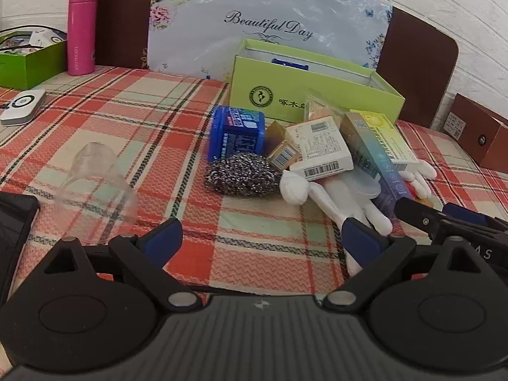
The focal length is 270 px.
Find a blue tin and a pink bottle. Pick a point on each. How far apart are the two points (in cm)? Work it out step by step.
Blue tin: at (238, 134), depth ≈ 27.4 cm
Pink bottle: at (81, 29), depth ≈ 40.4 cm
Gap in the image plane ≈ 40.4 cm
Depth gap = 40.4 − 27.4 = 13.0 cm
Total distance = √(gap in the image plane² + depth gap²) = √(40.4² + 13.0²) = 42.4 cm
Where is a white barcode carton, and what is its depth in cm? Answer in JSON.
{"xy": [320, 149], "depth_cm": 29.4}
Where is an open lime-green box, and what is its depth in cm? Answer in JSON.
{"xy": [313, 90], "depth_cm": 38.8}
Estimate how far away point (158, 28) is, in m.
0.47
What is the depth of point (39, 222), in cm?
17.2
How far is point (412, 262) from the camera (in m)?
0.08
